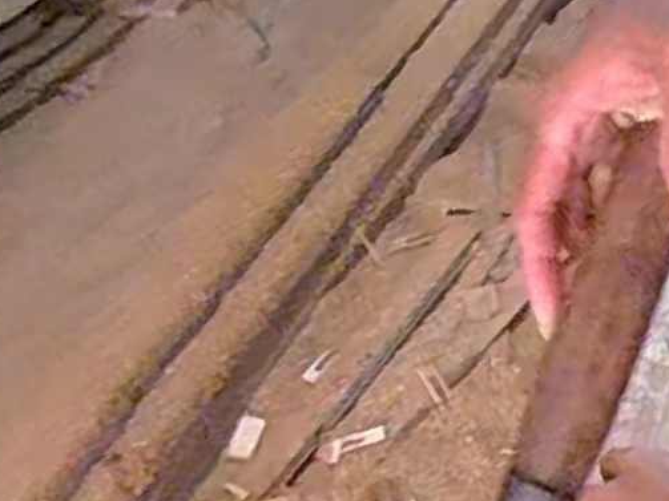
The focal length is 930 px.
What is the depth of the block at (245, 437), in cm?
147.4
